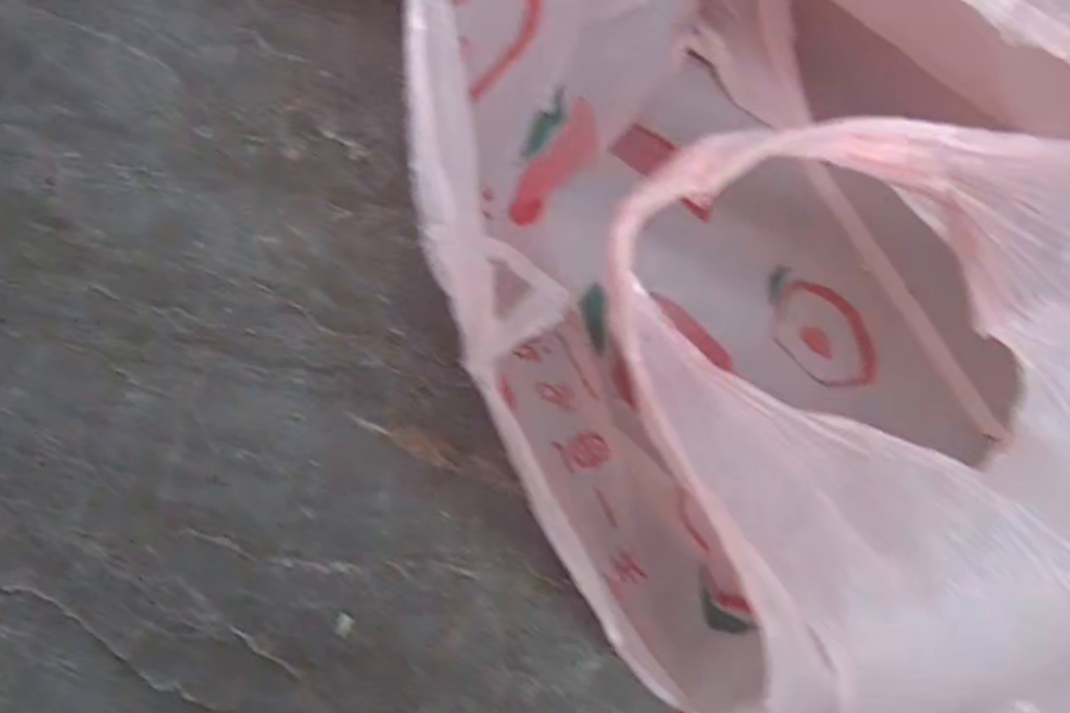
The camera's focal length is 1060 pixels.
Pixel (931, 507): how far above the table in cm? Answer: Its height is 12.6 centimeters.
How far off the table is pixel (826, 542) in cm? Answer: It's 12.2 centimeters up.
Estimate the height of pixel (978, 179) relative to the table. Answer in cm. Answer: It's 15.3 centimeters up.
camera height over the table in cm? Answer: It's 29.8 centimeters up.
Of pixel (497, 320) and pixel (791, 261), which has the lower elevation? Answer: It's pixel (791, 261).
